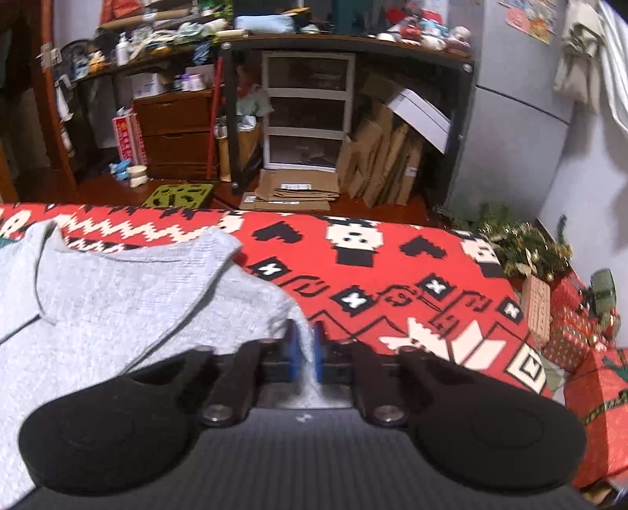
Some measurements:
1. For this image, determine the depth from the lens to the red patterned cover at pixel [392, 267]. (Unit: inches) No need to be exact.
9 inches
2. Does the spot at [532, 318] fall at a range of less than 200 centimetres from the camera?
yep
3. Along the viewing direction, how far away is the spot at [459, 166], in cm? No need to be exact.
103 centimetres
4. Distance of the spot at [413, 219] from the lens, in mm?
1229 millimetres
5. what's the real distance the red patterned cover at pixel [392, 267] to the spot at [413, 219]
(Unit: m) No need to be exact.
1.10 metres
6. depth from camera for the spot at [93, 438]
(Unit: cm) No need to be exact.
4 centimetres
